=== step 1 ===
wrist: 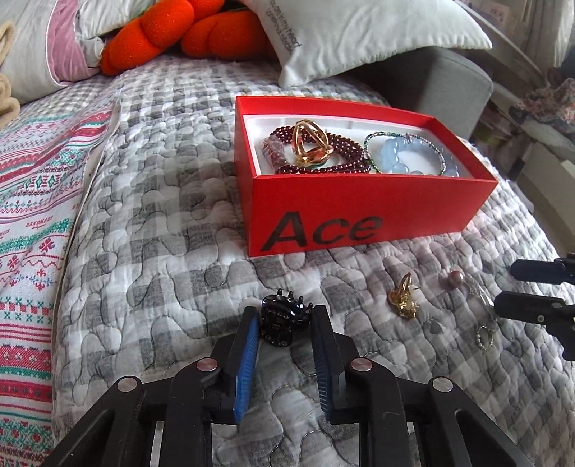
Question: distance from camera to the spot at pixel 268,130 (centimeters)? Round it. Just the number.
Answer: 16

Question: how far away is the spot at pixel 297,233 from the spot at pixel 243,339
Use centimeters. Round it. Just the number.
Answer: 7

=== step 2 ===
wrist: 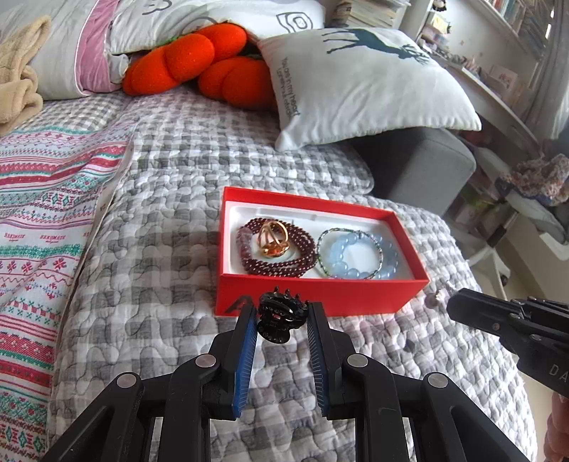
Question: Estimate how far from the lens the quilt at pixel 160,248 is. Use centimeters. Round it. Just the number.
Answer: 23

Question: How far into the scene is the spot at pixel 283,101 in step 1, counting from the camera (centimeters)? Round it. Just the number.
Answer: 17

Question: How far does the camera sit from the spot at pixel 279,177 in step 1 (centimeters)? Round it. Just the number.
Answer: 11

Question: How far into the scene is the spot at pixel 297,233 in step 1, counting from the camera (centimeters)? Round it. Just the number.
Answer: 14

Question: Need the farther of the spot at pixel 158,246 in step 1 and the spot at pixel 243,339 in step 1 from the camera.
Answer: spot at pixel 158,246 in step 1

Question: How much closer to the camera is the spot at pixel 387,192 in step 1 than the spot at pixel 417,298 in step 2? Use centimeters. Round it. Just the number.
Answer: 14

